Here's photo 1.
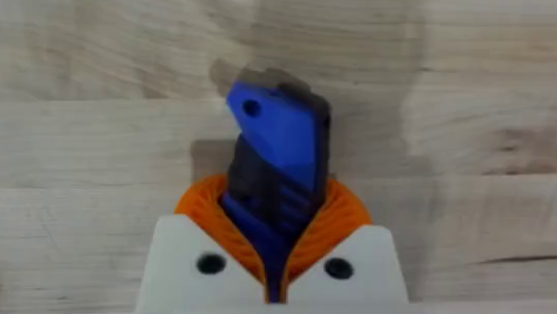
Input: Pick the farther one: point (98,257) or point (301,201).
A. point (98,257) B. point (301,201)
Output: A
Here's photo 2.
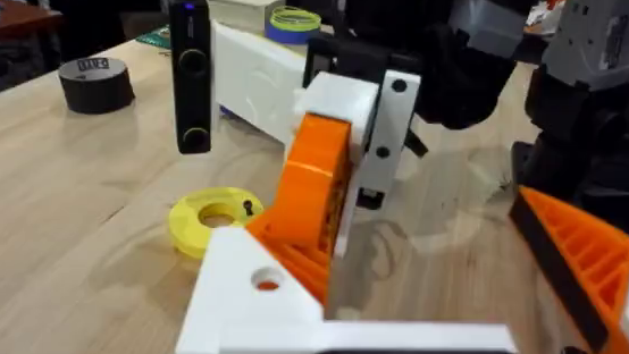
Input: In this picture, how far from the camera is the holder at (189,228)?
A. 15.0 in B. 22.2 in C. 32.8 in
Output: A
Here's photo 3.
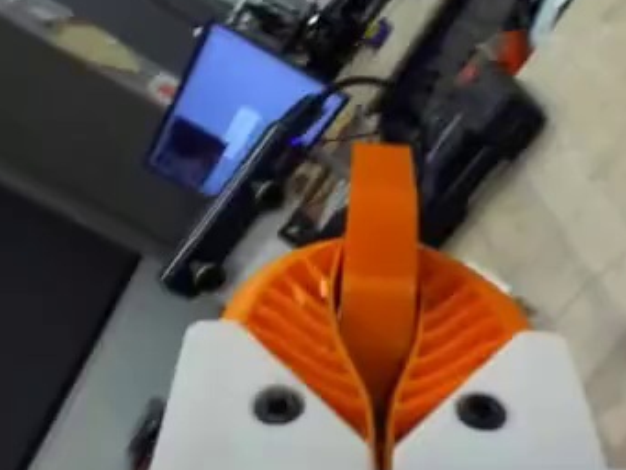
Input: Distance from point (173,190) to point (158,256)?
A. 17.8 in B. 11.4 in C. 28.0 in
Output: A
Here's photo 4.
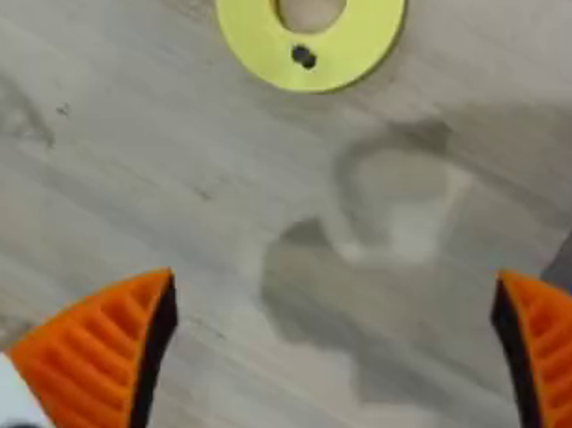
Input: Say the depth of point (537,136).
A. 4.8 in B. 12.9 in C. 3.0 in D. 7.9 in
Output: B
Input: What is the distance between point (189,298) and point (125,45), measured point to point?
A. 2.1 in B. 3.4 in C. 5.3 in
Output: C
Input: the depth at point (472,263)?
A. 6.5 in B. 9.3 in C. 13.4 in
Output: C
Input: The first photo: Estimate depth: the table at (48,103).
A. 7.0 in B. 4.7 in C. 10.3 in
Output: A
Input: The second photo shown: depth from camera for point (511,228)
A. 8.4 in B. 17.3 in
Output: B
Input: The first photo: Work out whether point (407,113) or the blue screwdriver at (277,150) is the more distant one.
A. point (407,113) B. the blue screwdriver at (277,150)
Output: A
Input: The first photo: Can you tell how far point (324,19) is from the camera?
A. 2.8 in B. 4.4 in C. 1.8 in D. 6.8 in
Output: D
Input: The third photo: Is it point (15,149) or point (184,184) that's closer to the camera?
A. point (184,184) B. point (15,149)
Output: A
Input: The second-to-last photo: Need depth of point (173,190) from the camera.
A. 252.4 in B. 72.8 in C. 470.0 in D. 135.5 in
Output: D
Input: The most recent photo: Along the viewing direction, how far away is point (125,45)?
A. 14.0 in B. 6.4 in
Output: A
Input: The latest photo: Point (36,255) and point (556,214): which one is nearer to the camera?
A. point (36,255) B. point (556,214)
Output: B
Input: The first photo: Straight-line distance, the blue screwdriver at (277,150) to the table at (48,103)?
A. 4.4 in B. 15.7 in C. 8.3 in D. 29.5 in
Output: A
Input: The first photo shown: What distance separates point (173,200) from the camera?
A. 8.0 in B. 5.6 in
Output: A
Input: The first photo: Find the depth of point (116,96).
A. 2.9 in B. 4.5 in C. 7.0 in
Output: C
